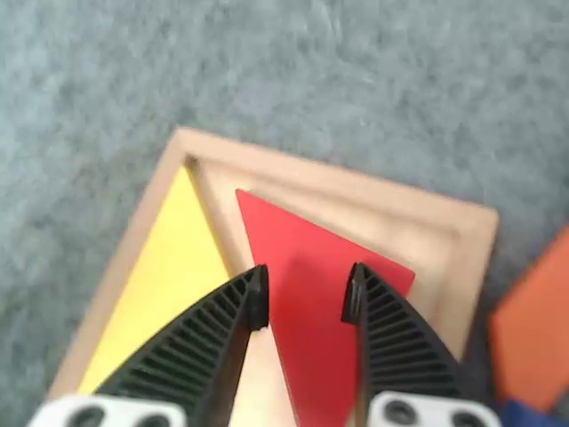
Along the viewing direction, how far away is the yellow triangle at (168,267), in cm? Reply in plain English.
The distance between the lens and the yellow triangle at (168,267) is 14.6 cm.
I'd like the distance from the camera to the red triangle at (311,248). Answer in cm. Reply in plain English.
The z-distance from the camera to the red triangle at (311,248) is 13.8 cm.
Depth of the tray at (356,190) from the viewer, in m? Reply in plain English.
Relative to the camera, the tray at (356,190) sits at a depth of 0.136 m.
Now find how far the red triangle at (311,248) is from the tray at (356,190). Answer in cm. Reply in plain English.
The tray at (356,190) and the red triangle at (311,248) sit about 2.5 cm from each other.
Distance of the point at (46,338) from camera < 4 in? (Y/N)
N.
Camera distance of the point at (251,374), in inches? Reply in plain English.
Relative to the camera, the point at (251,374) sits at a depth of 5.2 in.
